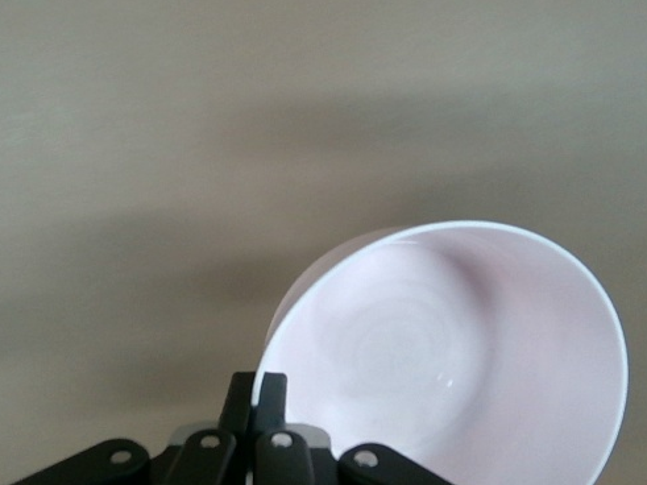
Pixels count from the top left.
How far would I have to move to get from the pink bowl at 457,357 to the spot at pixel 302,104 in a straight line (centimeters)?
Answer:
16.8 cm
Now determine: the pink bowl at 457,357 or the spot at pixel 610,169, which is farther from the camera?
Answer:
the spot at pixel 610,169
what depth is the spot at pixel 257,268 at
(in centimeters)
Answer:
30.9 cm
Tell me the distance from the viewpoint to the spot at pixel 124,295. (in centimeters)
Answer:
29.4 cm
How far back from the lens is the spot at pixel 62,302 (centimeters)?
Answer:
28.7 cm
depth of the spot at pixel 302,104
(in centimeters)
Answer:
29.6 cm
Report the point-to-point distance between the spot at pixel 257,268 and the spot at pixel 610,169. (in centimeters)
Answer:
24.2 cm
